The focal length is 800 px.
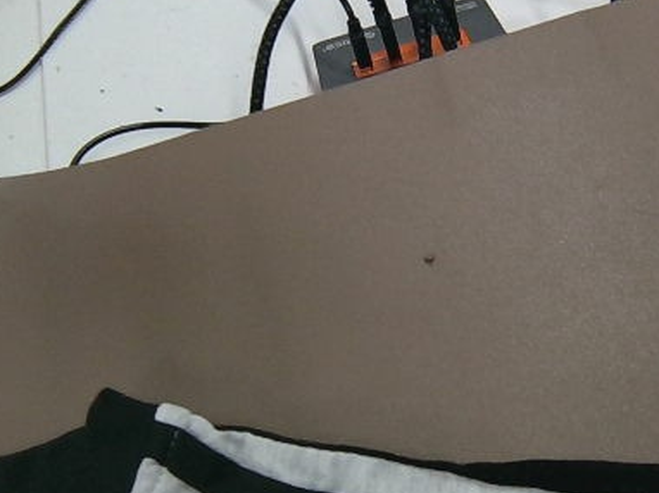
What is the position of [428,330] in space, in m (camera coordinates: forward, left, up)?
(0.238, -0.030, -0.025)

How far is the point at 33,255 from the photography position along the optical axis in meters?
0.283

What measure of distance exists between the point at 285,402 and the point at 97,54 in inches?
12.45

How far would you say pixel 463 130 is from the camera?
272 mm

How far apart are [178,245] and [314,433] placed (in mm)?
83

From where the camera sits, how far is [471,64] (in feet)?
0.934

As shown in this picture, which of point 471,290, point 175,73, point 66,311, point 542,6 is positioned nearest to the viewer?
point 471,290

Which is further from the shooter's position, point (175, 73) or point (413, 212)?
point (175, 73)

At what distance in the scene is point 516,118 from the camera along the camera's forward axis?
0.883 ft

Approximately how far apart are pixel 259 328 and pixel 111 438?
0.175ft

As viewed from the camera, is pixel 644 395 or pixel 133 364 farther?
pixel 133 364

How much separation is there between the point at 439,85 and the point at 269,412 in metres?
0.129

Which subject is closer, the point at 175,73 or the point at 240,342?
the point at 240,342

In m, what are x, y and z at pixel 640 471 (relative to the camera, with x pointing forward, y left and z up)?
(0.203, -0.083, -0.060)

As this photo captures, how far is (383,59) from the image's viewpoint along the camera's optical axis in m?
0.389

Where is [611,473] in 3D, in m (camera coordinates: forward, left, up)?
(0.205, -0.075, -0.061)

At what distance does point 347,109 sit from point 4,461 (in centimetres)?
15.9

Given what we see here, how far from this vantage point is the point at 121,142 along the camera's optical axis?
44.4cm

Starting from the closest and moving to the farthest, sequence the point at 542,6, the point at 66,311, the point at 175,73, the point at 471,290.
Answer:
1. the point at 471,290
2. the point at 66,311
3. the point at 542,6
4. the point at 175,73

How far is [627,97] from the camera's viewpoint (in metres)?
0.264

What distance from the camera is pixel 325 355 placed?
24.2 cm

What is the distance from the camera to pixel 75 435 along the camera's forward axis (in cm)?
24.2

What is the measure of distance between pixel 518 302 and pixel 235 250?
9.4cm
